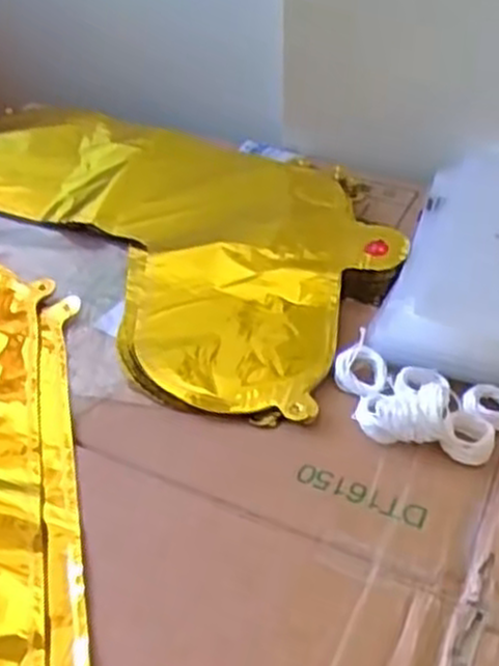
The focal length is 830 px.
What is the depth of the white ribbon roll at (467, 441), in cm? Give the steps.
Endpoints: (440, 432), (493, 450)
Physical size ≈ 2.8 cm
Apparent size = √((493 − 440)² + (450 − 432)²) = 56 px
Depth = focal length × physical size / apparent size = 830 × 2.8 / 56 = 41.5 cm
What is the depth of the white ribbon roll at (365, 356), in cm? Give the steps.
Endpoints: (361, 327), (361, 398)
Physical size ≈ 3.8 cm
Apparent size = 398 − 327 = 71 px
Depth = focal length × physical size / apparent size = 830 × 3.8 / 71 = 44.4 cm
